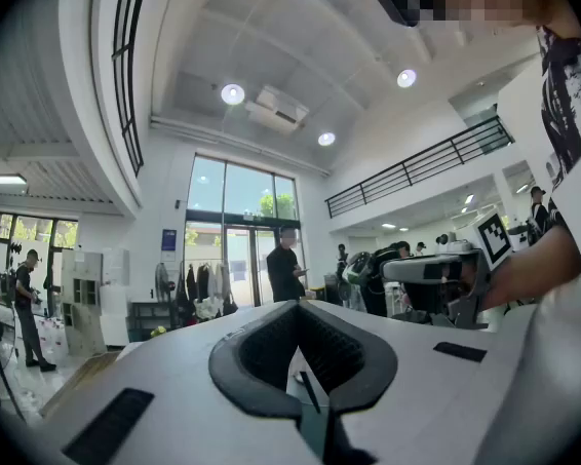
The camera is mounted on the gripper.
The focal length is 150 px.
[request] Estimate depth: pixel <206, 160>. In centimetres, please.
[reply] About 406.5 centimetres.
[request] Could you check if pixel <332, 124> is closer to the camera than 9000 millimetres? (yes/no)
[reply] Yes.
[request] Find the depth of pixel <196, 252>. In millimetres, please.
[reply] About 3449 millimetres.
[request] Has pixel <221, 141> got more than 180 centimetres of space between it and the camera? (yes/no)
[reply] Yes.
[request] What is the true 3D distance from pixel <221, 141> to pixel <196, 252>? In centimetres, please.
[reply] About 311.0 centimetres.
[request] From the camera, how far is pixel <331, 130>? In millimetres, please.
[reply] About 5252 millimetres.
